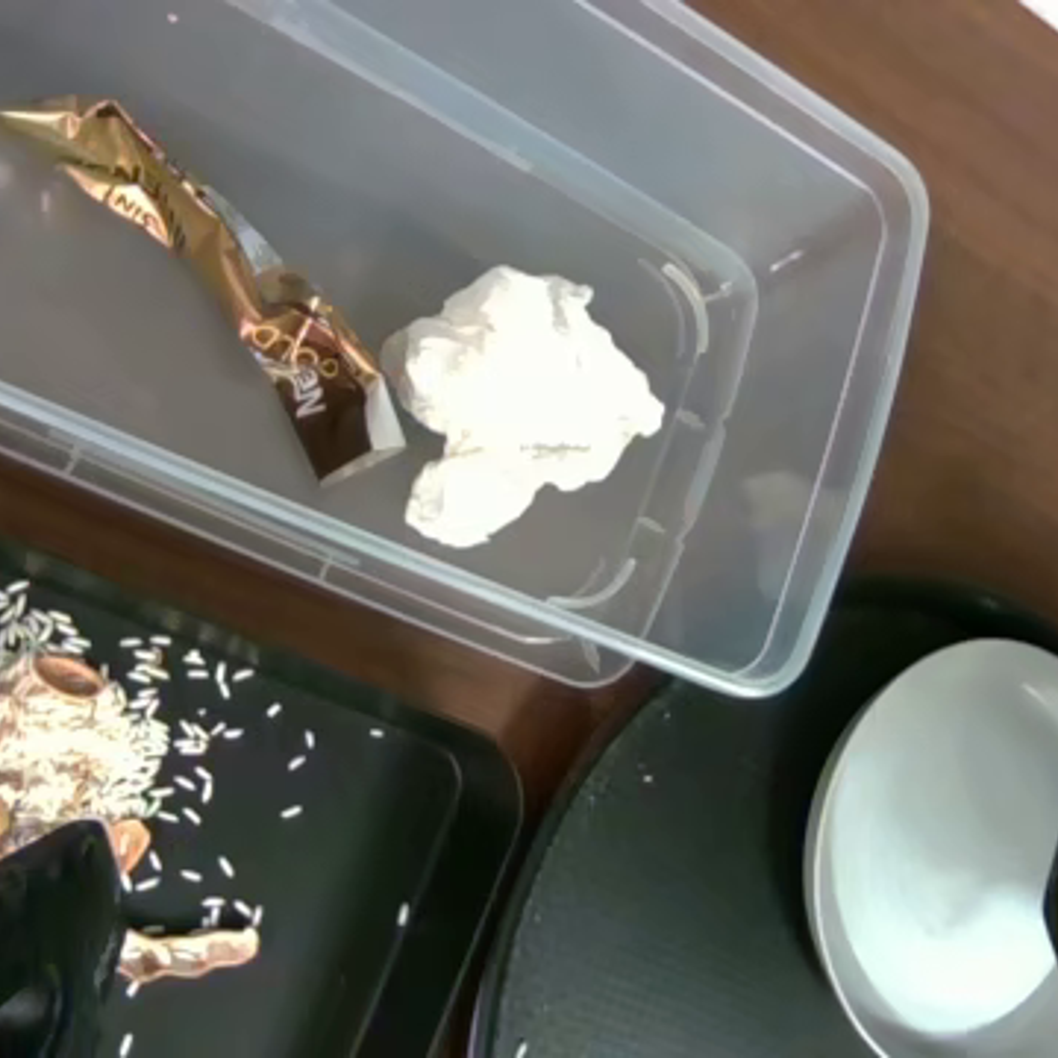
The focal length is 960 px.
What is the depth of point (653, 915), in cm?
36.4
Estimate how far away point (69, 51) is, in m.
0.316
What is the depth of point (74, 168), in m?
0.296
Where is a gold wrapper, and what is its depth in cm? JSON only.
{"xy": [301, 339], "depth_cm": 30.2}
